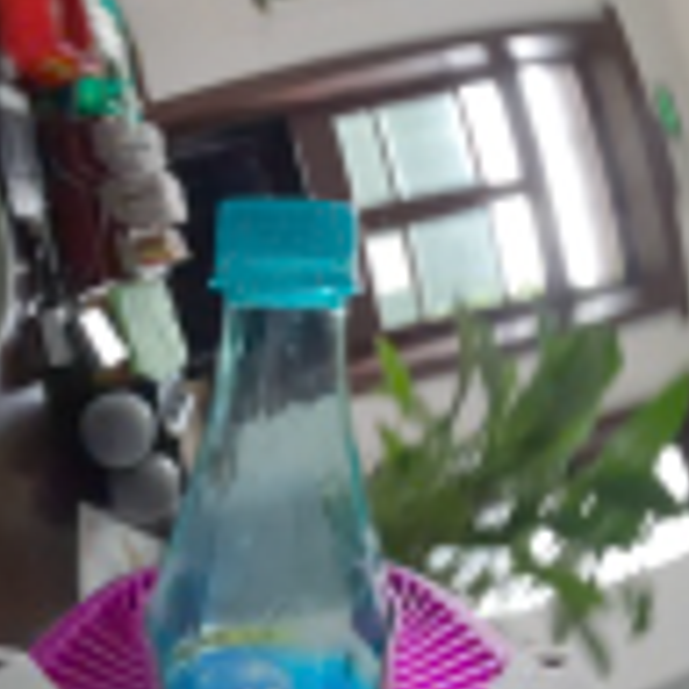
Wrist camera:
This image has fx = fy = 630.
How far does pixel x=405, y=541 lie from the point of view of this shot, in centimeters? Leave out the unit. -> 60.9
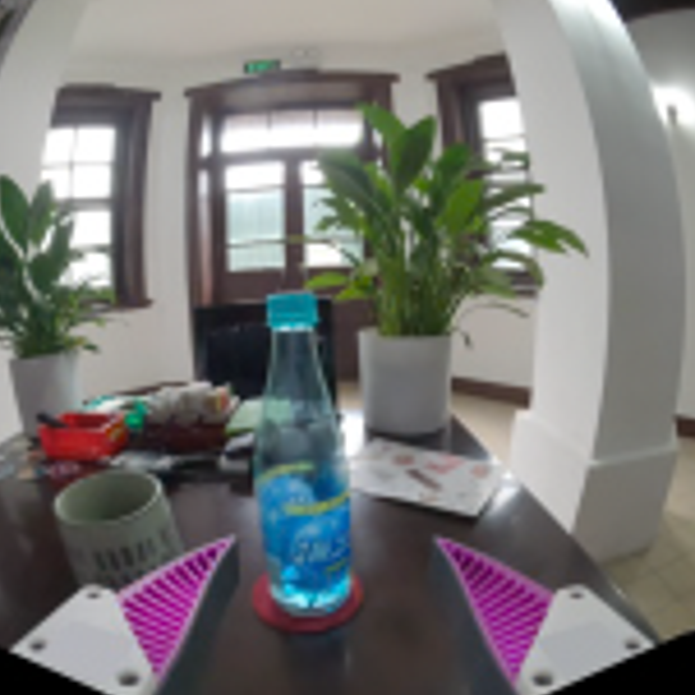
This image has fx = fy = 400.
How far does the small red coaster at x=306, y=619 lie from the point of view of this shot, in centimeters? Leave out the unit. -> 25.1
